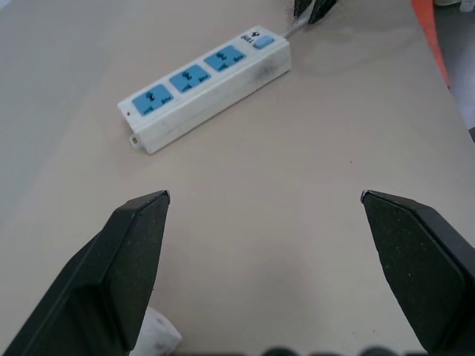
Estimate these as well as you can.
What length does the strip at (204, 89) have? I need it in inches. The maximum extent of the strip at (204, 89) is roughly 6.7 inches.
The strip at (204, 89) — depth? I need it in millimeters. In camera coordinates, the strip at (204, 89) has a depth of 264 millimeters.
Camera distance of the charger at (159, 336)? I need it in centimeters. The charger at (159, 336) lies at roughly 16.5 centimeters from the camera.
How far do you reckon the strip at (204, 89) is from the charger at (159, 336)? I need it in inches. The vector from the strip at (204, 89) to the charger at (159, 336) has a length of 7.8 inches.
